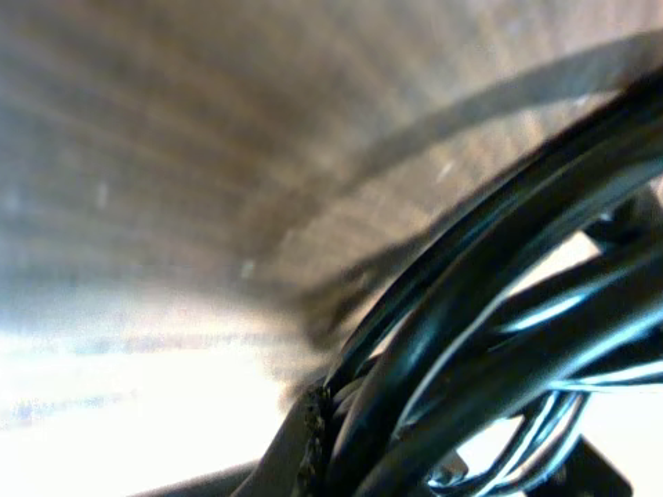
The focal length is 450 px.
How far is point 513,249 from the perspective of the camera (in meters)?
0.076

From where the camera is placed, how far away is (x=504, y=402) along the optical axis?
6.6 centimetres

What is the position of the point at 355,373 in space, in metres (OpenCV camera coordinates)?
(0.005, 0.027, 0.098)

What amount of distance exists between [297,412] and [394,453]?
1.9 cm

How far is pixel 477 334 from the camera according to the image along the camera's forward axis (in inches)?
3.01

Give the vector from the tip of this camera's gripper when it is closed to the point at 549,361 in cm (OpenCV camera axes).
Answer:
(3.1, -1.7, -2.9)

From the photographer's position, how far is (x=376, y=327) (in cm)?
9.3

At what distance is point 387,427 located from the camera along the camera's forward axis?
72 millimetres

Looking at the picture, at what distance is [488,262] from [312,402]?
4.0 centimetres

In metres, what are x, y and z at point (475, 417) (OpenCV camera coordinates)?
(0.021, 0.025, 0.065)

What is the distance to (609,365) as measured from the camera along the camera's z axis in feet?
0.230

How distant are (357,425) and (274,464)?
0.017 meters

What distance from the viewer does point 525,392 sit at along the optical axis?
0.216 feet

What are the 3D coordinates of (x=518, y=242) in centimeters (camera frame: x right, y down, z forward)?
(3.2, -0.1, 7.6)

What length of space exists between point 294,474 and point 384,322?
0.129 feet

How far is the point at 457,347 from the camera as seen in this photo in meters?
0.075

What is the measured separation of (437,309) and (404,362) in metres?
0.010

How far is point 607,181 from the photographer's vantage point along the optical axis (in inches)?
2.98
